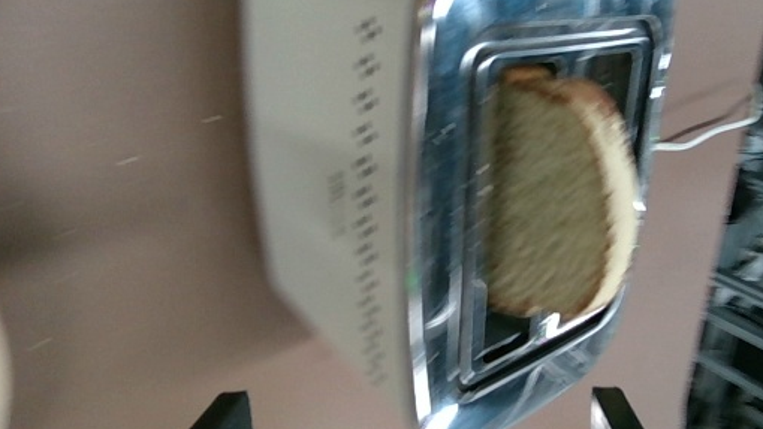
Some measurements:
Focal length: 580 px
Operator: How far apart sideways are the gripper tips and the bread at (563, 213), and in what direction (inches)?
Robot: Best guess: 2.0 in right.
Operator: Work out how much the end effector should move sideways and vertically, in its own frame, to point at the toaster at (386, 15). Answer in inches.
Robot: You'd move 0.6 in left and 4.5 in up.
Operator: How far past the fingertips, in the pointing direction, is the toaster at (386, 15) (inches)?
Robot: Something like 1.9 in.
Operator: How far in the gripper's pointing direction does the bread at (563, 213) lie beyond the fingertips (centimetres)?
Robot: 6.7 cm or so.
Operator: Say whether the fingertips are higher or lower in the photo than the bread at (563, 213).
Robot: In the photo, the fingertips appear lower than the bread at (563, 213).
